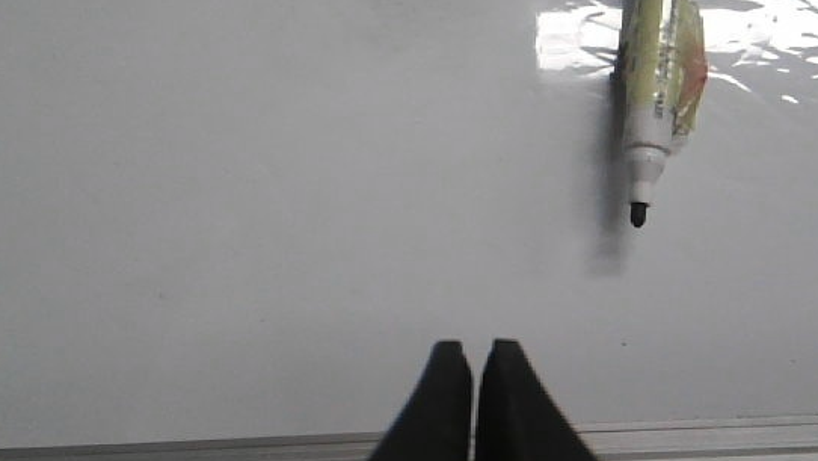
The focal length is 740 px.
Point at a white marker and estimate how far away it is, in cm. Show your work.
Position in the image: (657, 49)
Endpoints: (619, 52), (703, 44)
Size in the image = sqrt((703 - 619)**2 + (52 - 44)**2) = 84 px
Physical size ~ 2.8 cm
Depth = focal length * physical size / size in the image = 740 * 2.8 / 84 = 24.7 cm
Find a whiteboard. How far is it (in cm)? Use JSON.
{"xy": [266, 123], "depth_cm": 26.2}
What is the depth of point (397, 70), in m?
0.270
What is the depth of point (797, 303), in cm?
24.6
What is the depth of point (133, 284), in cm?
24.3
